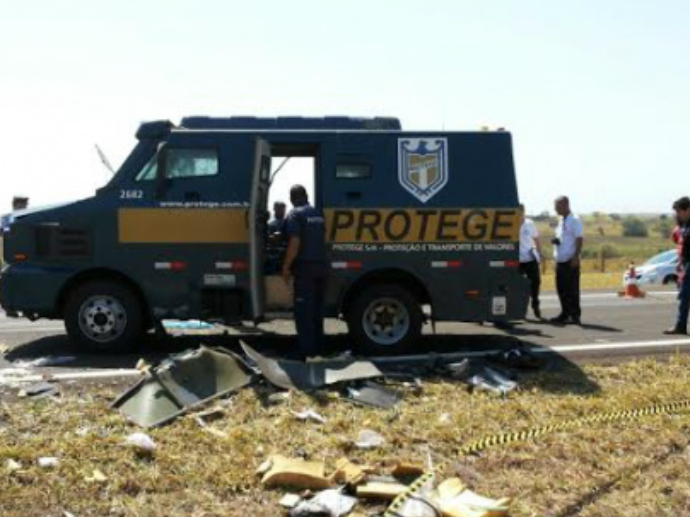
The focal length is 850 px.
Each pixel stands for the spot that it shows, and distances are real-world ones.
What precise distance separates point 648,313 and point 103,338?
8.98m

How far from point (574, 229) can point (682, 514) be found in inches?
320

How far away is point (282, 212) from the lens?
1160 centimetres

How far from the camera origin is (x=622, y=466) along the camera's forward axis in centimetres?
599

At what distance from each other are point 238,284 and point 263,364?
179cm

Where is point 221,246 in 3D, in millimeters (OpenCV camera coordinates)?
(-1346, -127, 9265)

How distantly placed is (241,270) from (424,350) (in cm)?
240

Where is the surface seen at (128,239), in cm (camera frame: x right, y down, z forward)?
(-233, -20, 923)

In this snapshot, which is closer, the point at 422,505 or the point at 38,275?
the point at 422,505

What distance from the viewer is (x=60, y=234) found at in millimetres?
9216

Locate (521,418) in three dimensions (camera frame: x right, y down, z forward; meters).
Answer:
(1.49, 1.35, 7.03)

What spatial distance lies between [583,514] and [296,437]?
2248 mm

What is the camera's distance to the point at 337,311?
940 cm

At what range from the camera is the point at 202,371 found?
7549mm

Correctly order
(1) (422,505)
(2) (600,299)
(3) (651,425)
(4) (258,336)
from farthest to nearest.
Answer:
(2) (600,299) > (4) (258,336) > (3) (651,425) > (1) (422,505)

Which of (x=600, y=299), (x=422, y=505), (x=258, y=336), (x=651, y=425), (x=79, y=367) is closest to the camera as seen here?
(x=422, y=505)

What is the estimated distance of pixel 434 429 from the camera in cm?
664

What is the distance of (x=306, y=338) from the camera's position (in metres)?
8.80

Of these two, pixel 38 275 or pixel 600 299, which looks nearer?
pixel 38 275

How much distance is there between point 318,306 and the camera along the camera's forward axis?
8871mm

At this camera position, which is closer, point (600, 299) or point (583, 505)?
point (583, 505)

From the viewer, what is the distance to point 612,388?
8201mm

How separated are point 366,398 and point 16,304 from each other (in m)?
4.24
